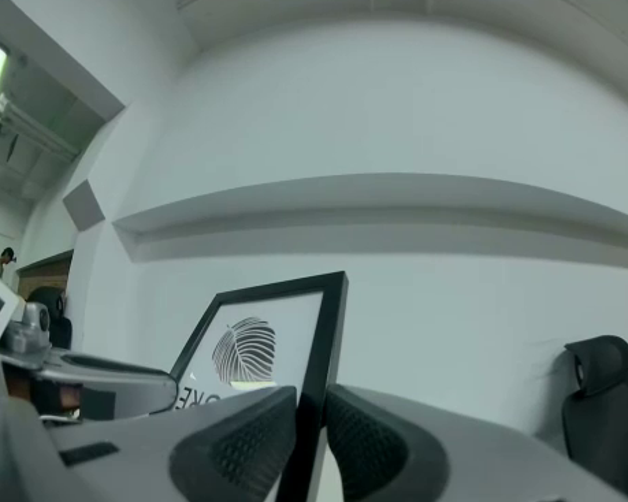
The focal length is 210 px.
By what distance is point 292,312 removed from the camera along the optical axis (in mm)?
146

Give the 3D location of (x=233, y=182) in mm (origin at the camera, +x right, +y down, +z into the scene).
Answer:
(-238, -209, 590)

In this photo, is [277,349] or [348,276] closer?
[277,349]

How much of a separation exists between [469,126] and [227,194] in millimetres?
769

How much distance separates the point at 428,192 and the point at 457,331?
39.8 centimetres

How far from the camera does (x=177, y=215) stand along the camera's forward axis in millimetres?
723

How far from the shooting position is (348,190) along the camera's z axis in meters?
0.584

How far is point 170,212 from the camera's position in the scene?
699 mm

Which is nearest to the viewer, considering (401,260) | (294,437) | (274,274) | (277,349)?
(294,437)

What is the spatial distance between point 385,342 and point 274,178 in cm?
54.3

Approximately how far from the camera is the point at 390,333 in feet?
1.694

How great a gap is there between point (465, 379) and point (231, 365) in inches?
24.52

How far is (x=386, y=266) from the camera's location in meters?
0.583

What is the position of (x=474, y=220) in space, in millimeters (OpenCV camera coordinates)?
(510, -111, 576)

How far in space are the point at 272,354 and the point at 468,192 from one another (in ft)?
2.150

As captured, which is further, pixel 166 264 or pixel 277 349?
pixel 166 264

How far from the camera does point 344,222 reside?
2.156 feet

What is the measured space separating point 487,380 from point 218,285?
0.904 meters

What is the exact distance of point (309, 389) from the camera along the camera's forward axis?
105mm

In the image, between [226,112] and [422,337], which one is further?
[226,112]

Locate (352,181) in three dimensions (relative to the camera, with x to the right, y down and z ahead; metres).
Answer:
(0.101, -0.187, 0.543)

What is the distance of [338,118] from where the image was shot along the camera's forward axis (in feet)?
1.969

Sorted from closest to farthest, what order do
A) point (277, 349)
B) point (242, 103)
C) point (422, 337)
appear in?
point (277, 349), point (422, 337), point (242, 103)
